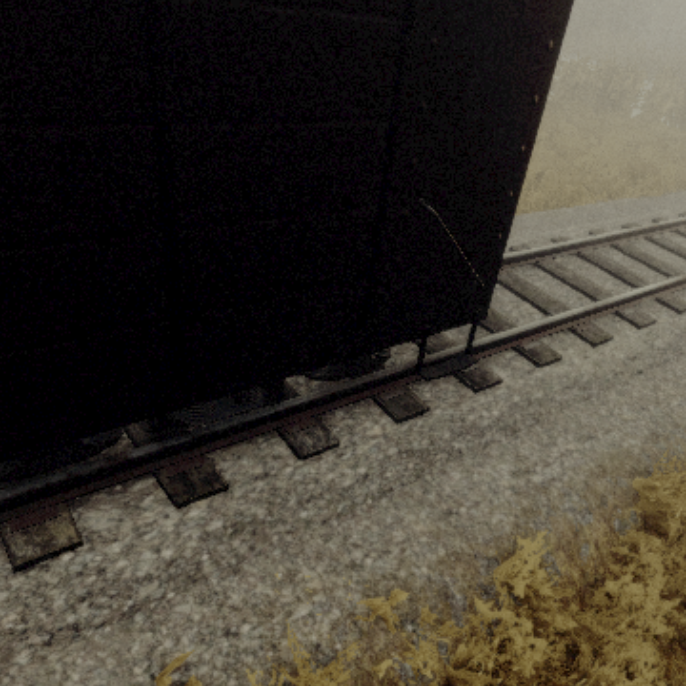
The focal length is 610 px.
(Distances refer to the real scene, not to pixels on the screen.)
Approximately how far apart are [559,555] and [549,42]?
395cm

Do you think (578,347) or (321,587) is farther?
(578,347)

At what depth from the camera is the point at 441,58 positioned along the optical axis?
358 cm

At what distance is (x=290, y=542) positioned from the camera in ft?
15.3

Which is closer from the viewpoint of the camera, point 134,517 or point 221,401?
point 134,517

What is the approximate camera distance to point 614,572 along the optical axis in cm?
516

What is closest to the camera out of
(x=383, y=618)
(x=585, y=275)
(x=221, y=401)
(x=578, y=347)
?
(x=383, y=618)

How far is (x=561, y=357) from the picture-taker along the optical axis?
688cm

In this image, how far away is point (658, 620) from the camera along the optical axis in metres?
4.17

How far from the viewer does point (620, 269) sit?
9199 mm

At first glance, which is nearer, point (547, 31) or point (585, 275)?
point (547, 31)

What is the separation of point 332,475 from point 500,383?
2302 millimetres

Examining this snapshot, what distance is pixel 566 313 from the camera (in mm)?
7408

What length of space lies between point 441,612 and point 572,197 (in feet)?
34.4

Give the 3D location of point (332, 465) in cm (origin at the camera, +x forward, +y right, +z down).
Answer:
(517, -7, 106)

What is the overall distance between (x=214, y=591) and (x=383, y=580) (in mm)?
1197

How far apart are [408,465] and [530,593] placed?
1.50 m

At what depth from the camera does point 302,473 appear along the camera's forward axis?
5.05 m

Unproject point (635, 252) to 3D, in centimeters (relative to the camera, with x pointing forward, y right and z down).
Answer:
(988, 497, -152)

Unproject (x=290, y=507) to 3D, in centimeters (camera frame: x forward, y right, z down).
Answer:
(481, -39, 131)

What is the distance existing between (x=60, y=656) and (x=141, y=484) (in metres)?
1.30

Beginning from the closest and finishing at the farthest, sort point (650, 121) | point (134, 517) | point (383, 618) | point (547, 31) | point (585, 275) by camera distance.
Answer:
point (547, 31)
point (383, 618)
point (134, 517)
point (585, 275)
point (650, 121)

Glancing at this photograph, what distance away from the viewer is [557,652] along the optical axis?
13.7 ft
